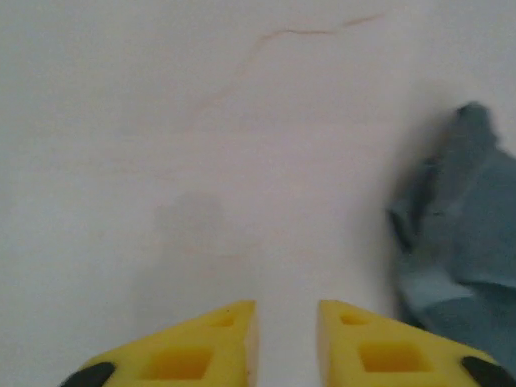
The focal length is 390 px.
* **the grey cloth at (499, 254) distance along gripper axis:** 10.8 cm
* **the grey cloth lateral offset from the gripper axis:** 11.9 cm right
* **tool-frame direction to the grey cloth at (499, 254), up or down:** down
